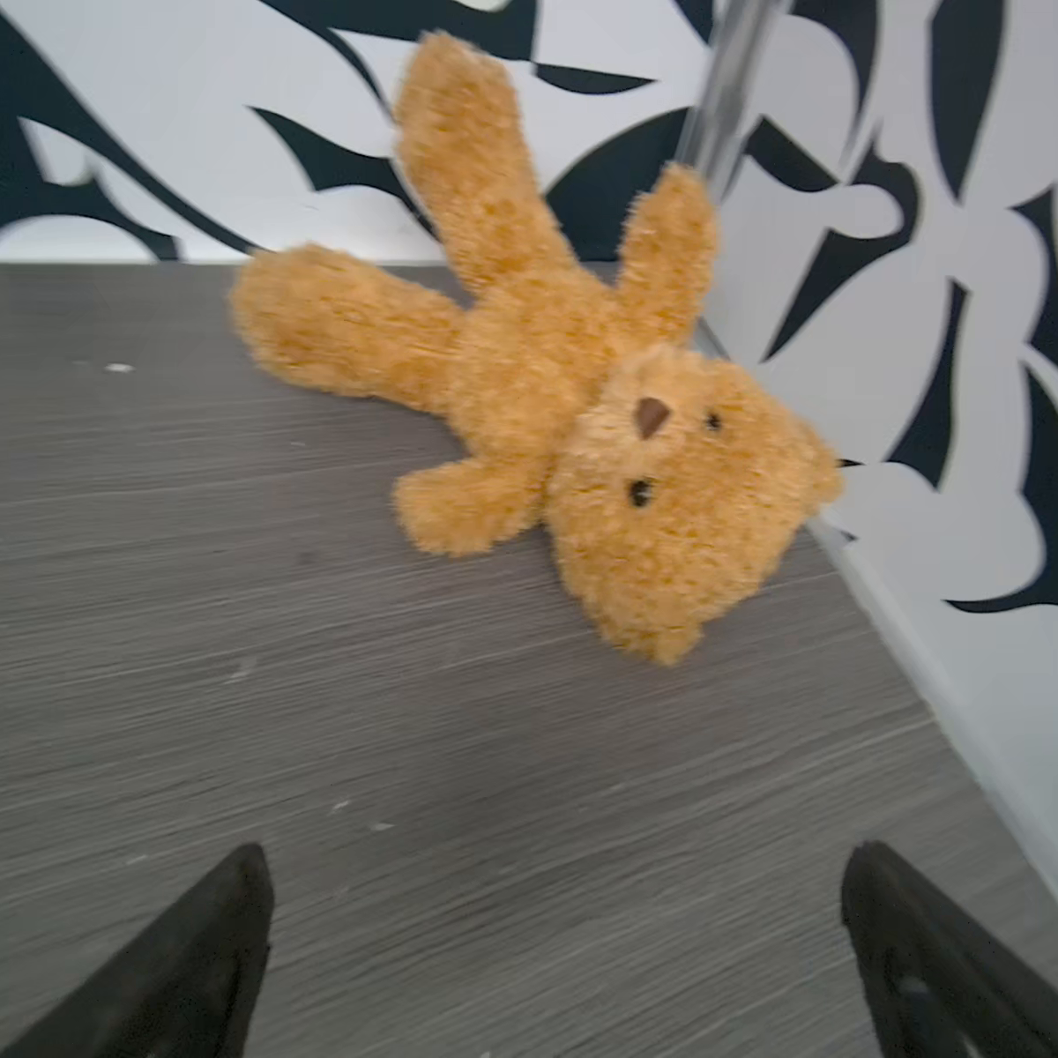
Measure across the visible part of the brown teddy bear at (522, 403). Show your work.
True span ≈ 21.5 cm
Edge pixels: (413, 542), (698, 179)
Apparent span = √((698 - 413)² + (542 - 179)²) = 462 px
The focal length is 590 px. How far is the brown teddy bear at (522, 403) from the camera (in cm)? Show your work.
Depth = focal length · true span / apparent span = 590 · 21.5 / 462 = 27.5 cm
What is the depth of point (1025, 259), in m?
0.312
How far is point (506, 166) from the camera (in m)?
0.317
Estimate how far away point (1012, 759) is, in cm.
34.8
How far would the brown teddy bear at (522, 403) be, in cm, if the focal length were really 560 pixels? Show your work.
Depth = focal length · true span / apparent span = 560 · 21.5 / 462 = 26.1 cm
